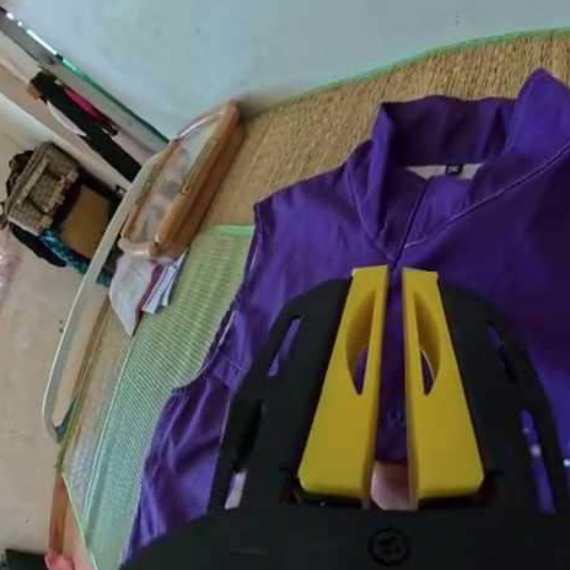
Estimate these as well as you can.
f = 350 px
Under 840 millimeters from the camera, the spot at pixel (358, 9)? Yes
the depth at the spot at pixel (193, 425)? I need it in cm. 42 centimeters
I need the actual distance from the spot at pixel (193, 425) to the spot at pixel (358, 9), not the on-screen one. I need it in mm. 581 millimeters
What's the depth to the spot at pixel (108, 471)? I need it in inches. 25 inches
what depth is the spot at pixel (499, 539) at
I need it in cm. 4 centimeters
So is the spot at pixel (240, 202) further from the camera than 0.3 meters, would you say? Yes
